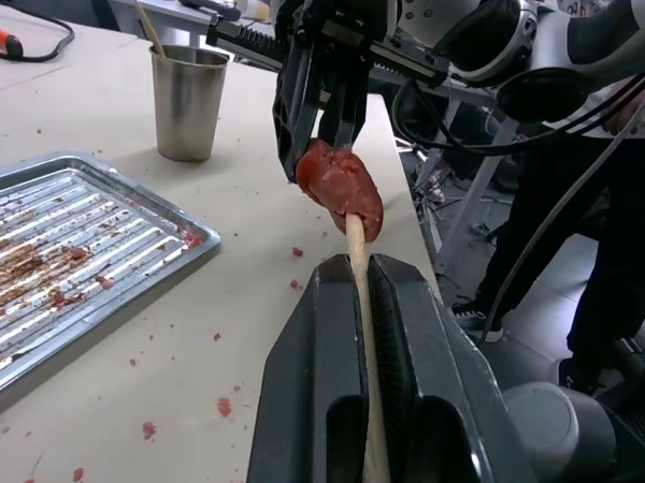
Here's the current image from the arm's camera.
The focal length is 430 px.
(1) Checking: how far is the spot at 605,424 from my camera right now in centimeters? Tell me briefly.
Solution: Roughly 35.1 cm.
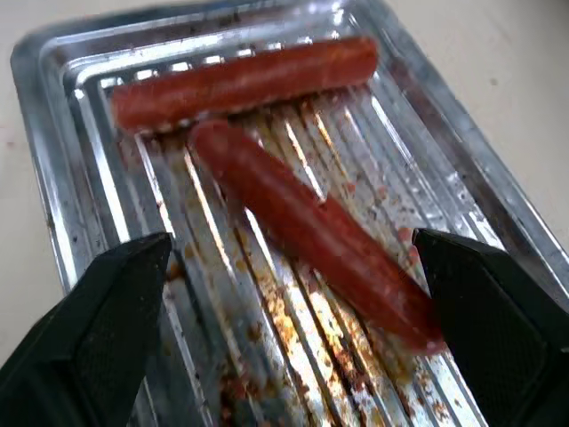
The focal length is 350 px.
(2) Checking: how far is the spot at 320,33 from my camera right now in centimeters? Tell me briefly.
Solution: Roughly 16.3 cm.
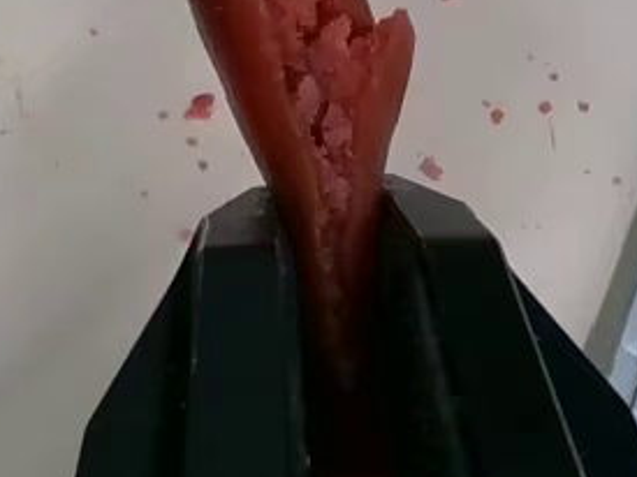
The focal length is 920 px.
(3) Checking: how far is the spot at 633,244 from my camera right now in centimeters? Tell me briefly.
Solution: Roughly 21.6 cm.
